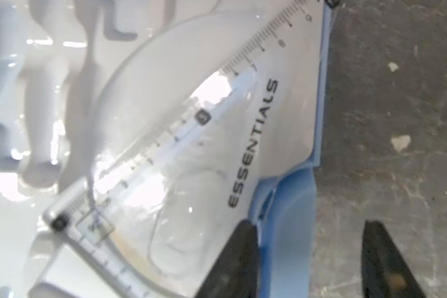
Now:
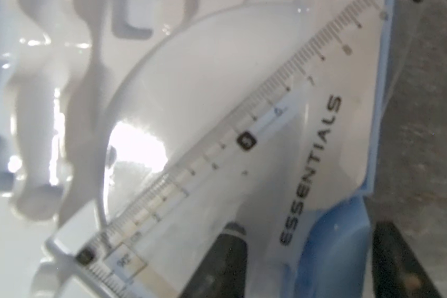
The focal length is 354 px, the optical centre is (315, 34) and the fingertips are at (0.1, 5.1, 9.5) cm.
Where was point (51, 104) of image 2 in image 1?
[53, 94]
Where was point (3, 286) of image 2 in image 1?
[5, 252]
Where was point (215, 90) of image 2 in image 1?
[187, 81]
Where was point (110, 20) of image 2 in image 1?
[102, 25]
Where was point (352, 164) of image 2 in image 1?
[295, 139]
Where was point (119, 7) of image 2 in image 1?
[109, 15]
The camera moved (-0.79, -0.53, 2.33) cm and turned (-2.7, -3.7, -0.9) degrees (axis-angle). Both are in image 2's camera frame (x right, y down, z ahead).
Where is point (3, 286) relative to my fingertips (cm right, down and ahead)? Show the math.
Match in image 1: (5, 252)
Lens distortion: small
With the camera's turn undone = (5, 252) rotated by (2.7, 3.7, 0.9) degrees = (48, 215)
Shift in y = 215 - 286 = -71 px
Pixels from centre = 215 - 34 = 181 px
Depth = (focal length * move down - pixels from centre * move ahead) / shift = (354 * (-0.53) - 181 * 2.33) / (-71) = (-187.62 - 421.73) / (-71) = -609.35 / (-71) = 8.6 cm
Right of the camera: about -7.6 cm
Down from the camera: about 5.7 cm
From the fingertips = (right, down, depth) - fingertips = (-7.6, 5.7, 8.6) - (0.1, 5.1, 9.5) = (-7.7, 0.6, -0.9) cm
Is that point where the fingertips would close? no
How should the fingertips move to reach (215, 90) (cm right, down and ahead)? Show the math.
Match in image 1: (187, 81)
Lens distortion: small
With the camera's turn undone = (187, 81) rotated by (2.7, 3.7, 0.9) degrees = (212, 62)
Shift in y = 62 - 90 = -28 px
Pixels from centre = 62 - 34 = 28 px
Depth = (focal length * move down - pixels from centre * move ahead) / shift = (354 * (-0.53) - 28 * 2.33) / (-28) = (-187.62 - 65.24) / (-28) = -252.86 / (-28) = 9.0 cm
Right of the camera = (x - centre x) * depth / focal length = (215 - 315) * 9.0 / 354 = -2.5 cm
Down from the camera = (y - centre y) * depth / focal length = (90 - 34) * 9.0 / 354 = 1.4 cm
From the fingertips = (right, down, depth) - fingertips = (-2.5, 1.4, 9.0) - (0.1, 5.1, 9.5) = (-2.6, -3.7, -0.5) cm
Is that point where the fingertips would close? no
